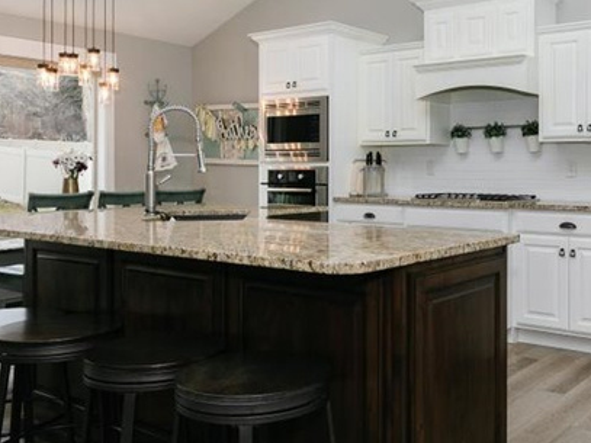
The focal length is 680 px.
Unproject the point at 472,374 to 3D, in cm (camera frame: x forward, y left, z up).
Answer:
(222, -60, -50)

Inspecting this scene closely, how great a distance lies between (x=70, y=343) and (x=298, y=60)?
12.9 feet

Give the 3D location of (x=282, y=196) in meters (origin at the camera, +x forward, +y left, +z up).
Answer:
(6.00, 0.07, 0.23)

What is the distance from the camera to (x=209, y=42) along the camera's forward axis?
24.9ft

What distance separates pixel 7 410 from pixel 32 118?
3.83 m

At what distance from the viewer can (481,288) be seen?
2245mm

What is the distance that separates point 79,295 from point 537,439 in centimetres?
204

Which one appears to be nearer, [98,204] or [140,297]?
[140,297]

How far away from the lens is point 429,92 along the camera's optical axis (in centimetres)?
500

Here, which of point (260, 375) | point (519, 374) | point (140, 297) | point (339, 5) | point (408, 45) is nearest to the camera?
point (260, 375)

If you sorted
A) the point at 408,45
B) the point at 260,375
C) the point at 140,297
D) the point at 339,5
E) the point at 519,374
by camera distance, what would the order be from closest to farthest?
the point at 260,375 < the point at 140,297 < the point at 519,374 < the point at 408,45 < the point at 339,5

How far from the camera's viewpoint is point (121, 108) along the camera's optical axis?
284 inches

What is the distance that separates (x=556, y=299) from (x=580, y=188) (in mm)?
944

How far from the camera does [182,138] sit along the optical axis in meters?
7.69

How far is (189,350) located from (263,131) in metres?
4.20

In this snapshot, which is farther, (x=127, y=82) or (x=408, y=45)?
(x=127, y=82)

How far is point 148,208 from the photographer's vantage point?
3.39m

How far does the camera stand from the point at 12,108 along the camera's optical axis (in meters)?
6.73

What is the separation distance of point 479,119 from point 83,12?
3.79 meters

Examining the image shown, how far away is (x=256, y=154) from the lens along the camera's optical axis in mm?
7194

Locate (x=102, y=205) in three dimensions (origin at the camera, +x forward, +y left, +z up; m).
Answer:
(6.05, 1.54, 0.16)

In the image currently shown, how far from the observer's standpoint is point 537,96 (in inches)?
178

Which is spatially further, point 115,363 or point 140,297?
point 140,297
